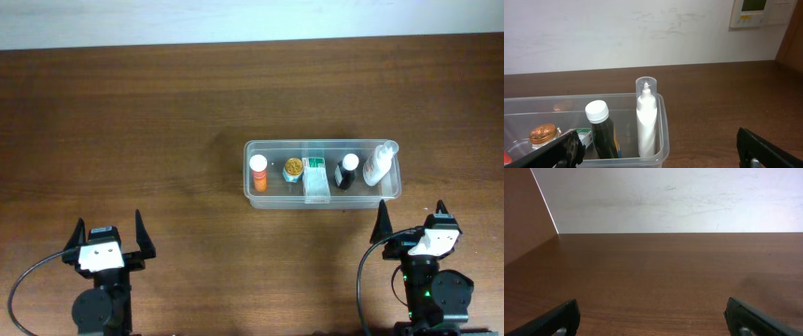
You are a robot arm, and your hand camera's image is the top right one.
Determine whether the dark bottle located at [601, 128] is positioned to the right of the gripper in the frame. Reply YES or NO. NO
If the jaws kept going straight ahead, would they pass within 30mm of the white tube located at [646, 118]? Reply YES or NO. NO
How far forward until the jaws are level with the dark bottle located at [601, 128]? Around 85mm to go.
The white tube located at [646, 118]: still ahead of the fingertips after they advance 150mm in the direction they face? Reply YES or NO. NO
